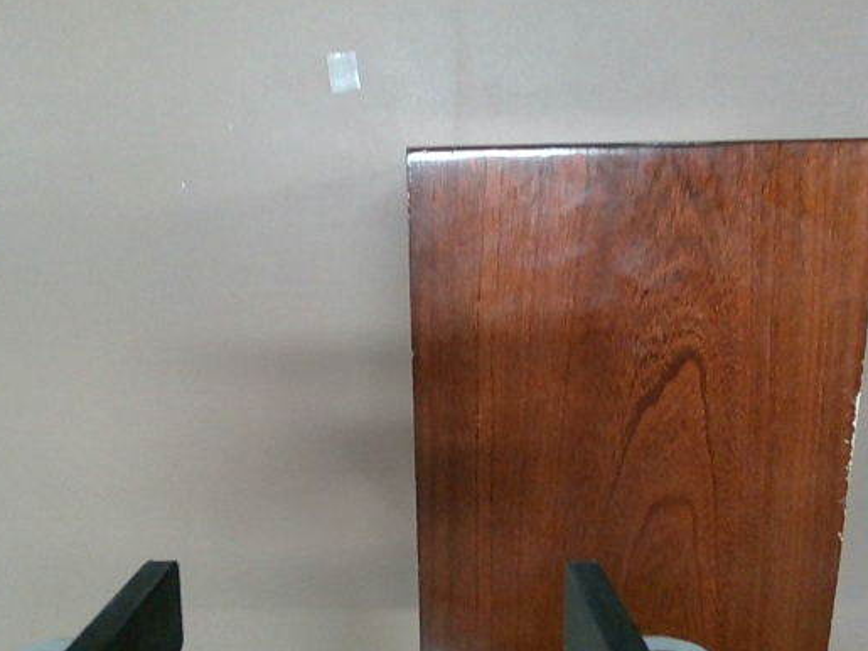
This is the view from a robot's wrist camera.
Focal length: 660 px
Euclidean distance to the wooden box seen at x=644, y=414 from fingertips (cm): 25
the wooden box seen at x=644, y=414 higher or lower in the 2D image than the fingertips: higher
